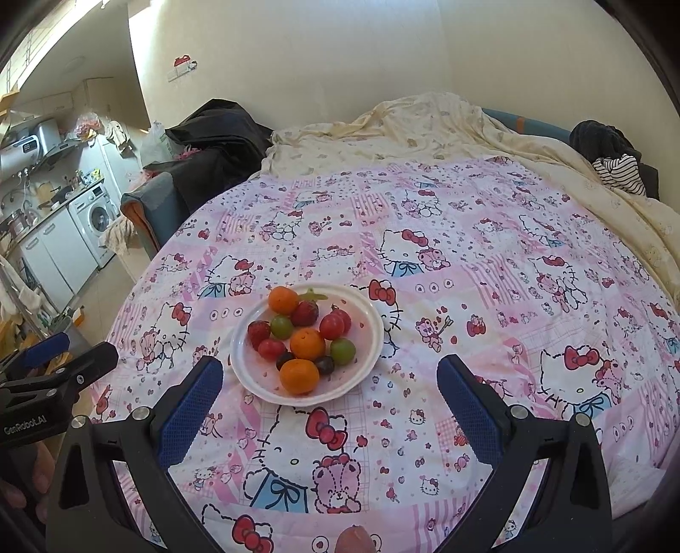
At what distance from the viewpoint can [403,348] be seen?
0.304 m

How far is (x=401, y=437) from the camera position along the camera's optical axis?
21.7cm

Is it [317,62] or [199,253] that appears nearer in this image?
[199,253]

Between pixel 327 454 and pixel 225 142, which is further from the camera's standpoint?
pixel 225 142

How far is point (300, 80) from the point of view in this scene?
122.2cm

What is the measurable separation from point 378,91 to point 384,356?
158.8 centimetres

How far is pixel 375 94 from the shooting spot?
126.7 cm

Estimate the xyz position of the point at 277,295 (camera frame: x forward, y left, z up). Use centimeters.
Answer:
(35.6, 7.2, -1.8)

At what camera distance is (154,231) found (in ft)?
1.737

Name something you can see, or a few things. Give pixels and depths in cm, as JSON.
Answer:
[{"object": "white plate", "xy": [369, 340], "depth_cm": 31.7}, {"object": "Hello Kitty bedspread", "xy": [467, 264], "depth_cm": 37.1}]

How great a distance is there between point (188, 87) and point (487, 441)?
6.284 ft

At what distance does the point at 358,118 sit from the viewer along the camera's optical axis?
136.7 cm

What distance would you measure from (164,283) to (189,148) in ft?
3.033

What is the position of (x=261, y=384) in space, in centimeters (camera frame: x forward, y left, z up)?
(28.8, 8.1, -12.0)

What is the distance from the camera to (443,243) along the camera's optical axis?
1.407ft

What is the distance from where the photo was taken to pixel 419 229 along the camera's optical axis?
0.474 m

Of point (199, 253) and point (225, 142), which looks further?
point (225, 142)

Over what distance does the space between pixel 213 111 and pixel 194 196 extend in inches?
30.40
